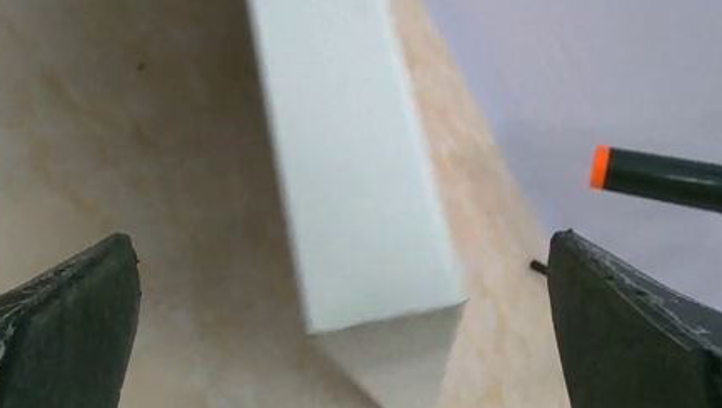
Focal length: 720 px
Question: I need to know if the spot at pixel (592, 223) is closer than 90 centimetres to the camera. (Y/N)
Answer: Y

Question: What's the camera's distance to the spot at pixel (74, 45)? Roughly is fine.
Answer: Approximately 35 centimetres

Question: How far is the spot at pixel (120, 192) from me, looking through this camera? Roughly is fine.
Answer: Approximately 34 centimetres

Question: Can you estimate how far the spot at pixel (157, 370) is from the spot at pixel (120, 192)? Roughly is fine.
Answer: Approximately 8 centimetres

Question: Compared with the spot at pixel (40, 248), is the spot at pixel (394, 315) farther from the camera? (Y/N)
Answer: N

Question: Next, the distance between the spot at pixel (394, 315) and the spot at pixel (592, 223). Roughly is fine.
Answer: Approximately 62 centimetres

Question: Distance from the spot at pixel (40, 248) to the spot at pixel (44, 70)? Roughly is fine.
Answer: Approximately 9 centimetres

